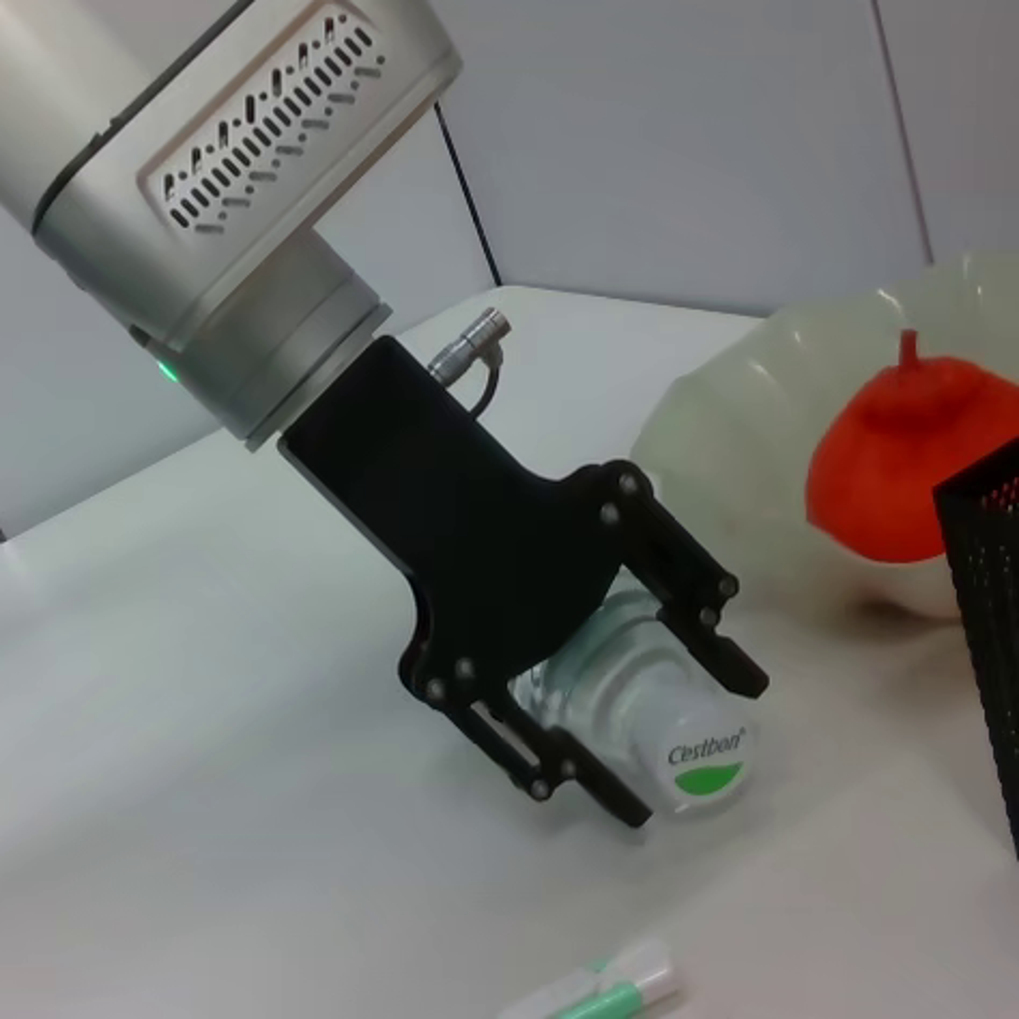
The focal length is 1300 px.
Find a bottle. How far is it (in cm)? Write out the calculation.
Pixel: (624, 686)
Endpoints: (603, 758), (697, 664)
Size in the image = sqrt((697 - 603)**2 + (758 - 664)**2) = 133 px
Actual size ~ 3.9 cm
Distance = focal length * actual size / size in the image = 1300 * 3.9 / 133 = 38.1 cm
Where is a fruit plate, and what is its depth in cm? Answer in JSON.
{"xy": [729, 439], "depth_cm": 51.2}
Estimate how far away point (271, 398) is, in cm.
33.6
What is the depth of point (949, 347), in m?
0.524
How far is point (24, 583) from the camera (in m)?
0.781
